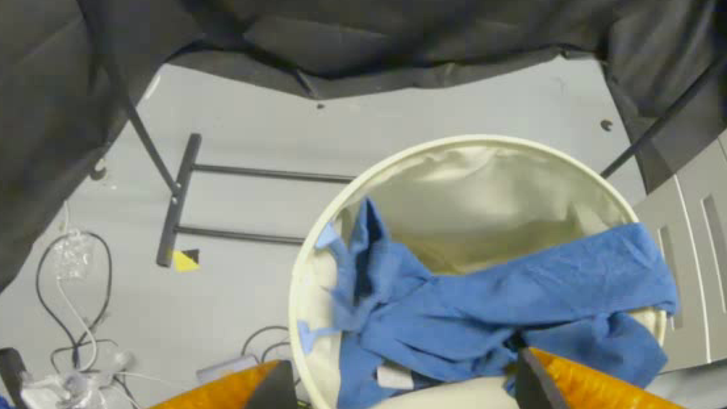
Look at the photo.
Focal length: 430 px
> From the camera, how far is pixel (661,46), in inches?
Roughly 39.8 in.
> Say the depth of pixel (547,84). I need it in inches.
It's about 45.5 in away.
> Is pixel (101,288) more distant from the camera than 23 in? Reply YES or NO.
YES.
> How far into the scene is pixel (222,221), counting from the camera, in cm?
I'd say 96.4 cm.
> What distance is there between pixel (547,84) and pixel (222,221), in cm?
About 103.4 cm apart.
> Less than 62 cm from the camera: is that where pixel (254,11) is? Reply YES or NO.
NO.
